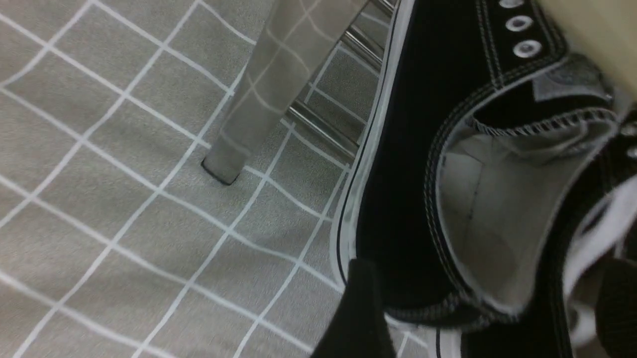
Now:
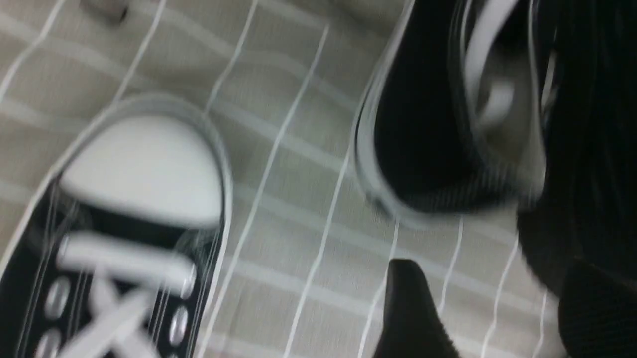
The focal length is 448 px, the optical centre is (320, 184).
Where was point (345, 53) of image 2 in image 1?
hidden
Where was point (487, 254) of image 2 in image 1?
out of view
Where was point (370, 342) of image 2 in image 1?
out of view
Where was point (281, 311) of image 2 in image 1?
out of view
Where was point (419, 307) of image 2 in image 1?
on the gripper
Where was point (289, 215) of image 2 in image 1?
out of view
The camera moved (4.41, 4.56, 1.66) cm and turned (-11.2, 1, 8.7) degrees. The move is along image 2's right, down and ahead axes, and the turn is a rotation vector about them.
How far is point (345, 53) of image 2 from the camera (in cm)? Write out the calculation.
Match in image 1: hidden, so can't triangulate
Estimated depth ≈ 30.0 cm
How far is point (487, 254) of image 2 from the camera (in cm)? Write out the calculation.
Match in image 1: out of view, so can't triangulate
Estimated depth ≈ 33.2 cm
